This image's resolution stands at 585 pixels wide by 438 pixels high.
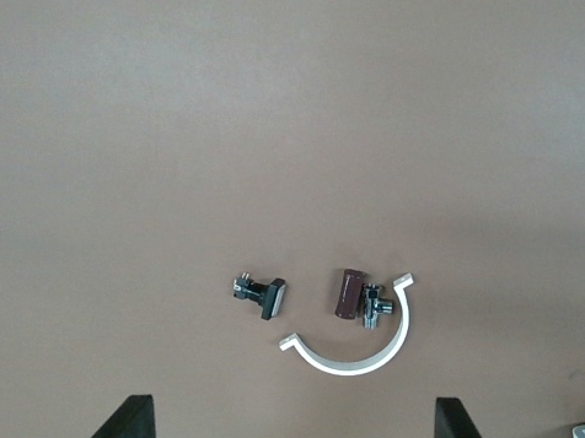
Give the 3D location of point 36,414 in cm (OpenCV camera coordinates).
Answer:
(-37.5, 28.7, 70.5)

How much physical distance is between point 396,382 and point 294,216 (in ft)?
0.889

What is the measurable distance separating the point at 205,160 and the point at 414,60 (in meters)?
0.285

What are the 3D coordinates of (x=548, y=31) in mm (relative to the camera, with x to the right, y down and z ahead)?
(303, -223, 552)

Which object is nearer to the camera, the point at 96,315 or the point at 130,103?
the point at 130,103

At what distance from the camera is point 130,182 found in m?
0.633

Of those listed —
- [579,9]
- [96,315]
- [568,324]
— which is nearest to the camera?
[579,9]

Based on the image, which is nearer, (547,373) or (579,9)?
(579,9)

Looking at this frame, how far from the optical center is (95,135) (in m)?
0.627

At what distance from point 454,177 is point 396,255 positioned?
0.406 feet

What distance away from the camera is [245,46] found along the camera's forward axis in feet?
1.937

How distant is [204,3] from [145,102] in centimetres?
13.9

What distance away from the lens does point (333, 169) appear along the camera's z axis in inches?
23.78

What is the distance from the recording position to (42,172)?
2.107 ft

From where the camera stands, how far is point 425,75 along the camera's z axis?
0.575 metres

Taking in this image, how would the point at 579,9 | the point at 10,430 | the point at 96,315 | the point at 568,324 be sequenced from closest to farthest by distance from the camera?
the point at 579,9 < the point at 568,324 < the point at 96,315 < the point at 10,430

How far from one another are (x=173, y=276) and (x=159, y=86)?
0.803 ft

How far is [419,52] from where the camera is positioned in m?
0.571

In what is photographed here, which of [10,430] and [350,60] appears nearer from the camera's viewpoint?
[350,60]

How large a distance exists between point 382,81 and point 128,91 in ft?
1.032

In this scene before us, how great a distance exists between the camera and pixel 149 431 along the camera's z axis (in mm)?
148

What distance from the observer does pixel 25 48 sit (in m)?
0.618

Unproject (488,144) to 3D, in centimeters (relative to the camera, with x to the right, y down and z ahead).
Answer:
(24.3, -9.3, 58.0)
